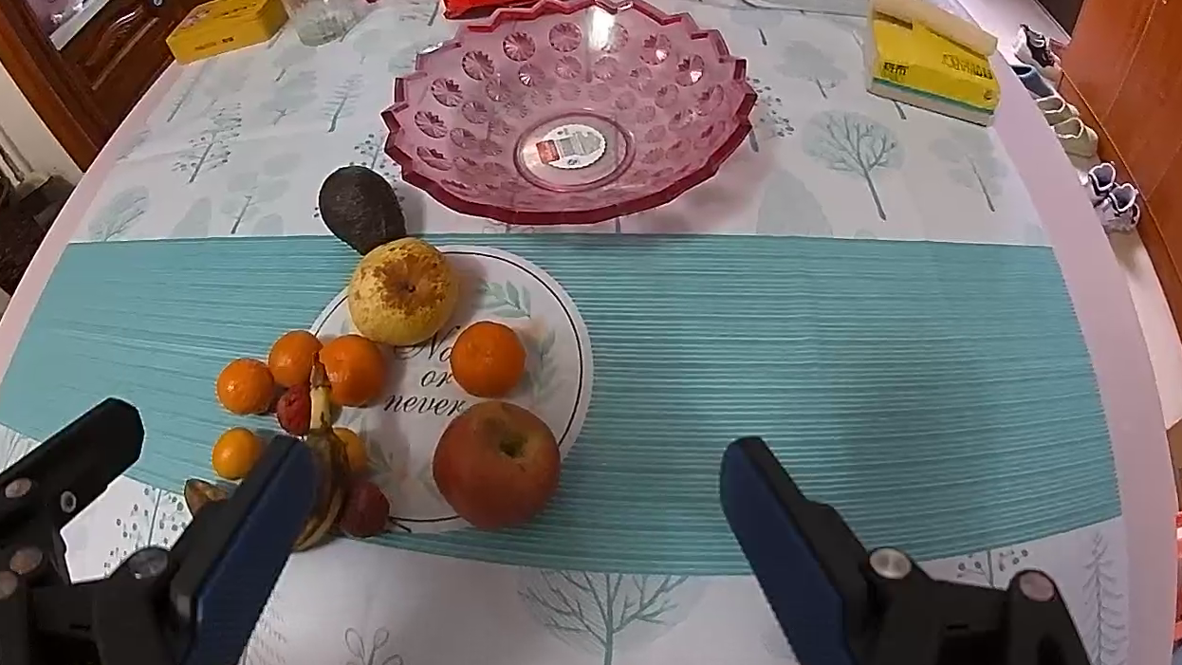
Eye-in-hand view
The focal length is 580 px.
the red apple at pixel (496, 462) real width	6.4cm
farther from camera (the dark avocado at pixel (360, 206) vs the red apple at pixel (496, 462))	the dark avocado
